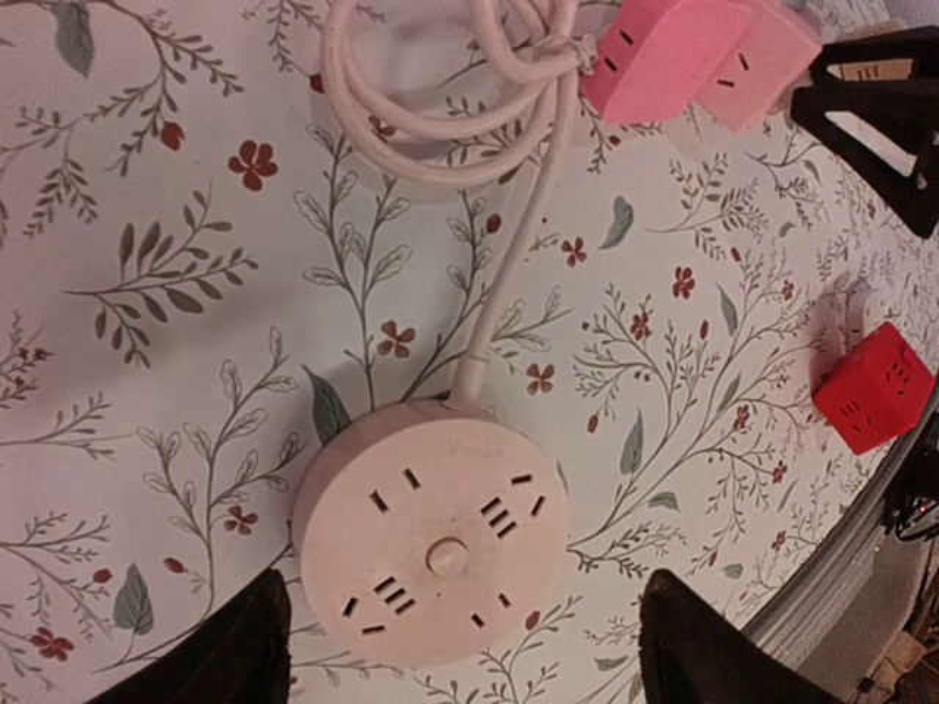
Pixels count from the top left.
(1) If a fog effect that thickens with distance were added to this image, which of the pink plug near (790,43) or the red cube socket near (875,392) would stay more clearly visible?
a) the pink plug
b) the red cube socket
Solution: a) the pink plug
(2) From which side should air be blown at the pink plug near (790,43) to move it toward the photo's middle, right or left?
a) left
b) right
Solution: b) right
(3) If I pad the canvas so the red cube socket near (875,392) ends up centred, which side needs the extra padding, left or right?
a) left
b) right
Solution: b) right
